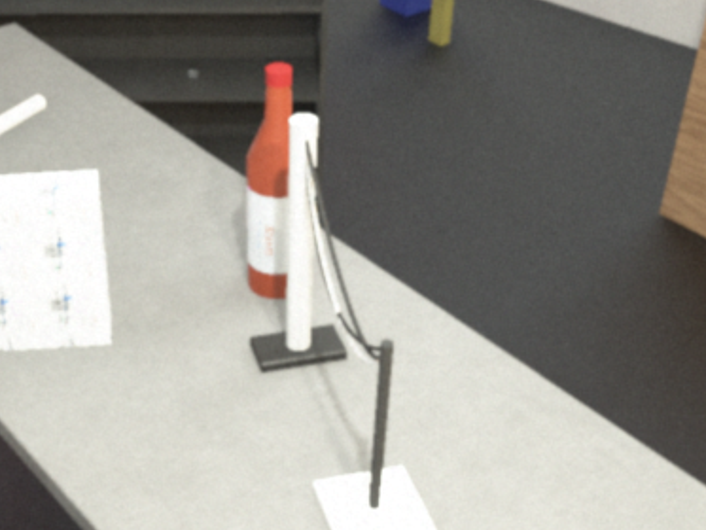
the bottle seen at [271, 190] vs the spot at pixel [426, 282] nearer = The bottle seen at [271, 190].
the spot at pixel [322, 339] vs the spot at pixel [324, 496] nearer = The spot at pixel [324, 496].
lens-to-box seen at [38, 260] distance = 1.40 meters.
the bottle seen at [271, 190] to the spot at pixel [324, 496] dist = 0.41 meters.
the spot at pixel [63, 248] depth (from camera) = 1.40 meters.
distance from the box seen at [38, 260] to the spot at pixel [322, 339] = 0.35 meters.
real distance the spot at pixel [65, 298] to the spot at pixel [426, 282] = 1.50 meters.
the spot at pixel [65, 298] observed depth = 1.44 meters.
